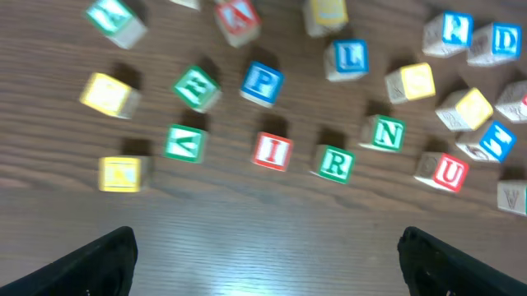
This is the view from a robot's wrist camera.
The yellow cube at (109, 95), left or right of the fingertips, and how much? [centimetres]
left by 13.5cm

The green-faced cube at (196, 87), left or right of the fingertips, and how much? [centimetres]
left by 6.1cm

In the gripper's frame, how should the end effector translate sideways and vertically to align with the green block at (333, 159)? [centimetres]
right by 6.4cm, down by 4.7cm

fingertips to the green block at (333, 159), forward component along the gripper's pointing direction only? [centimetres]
14.9cm

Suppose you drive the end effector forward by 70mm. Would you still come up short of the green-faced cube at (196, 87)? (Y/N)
Y

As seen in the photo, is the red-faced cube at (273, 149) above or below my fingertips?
above

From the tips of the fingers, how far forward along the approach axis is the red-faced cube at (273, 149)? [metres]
0.148m

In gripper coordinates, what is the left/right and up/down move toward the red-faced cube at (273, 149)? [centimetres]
right by 0.8cm, down by 3.6cm

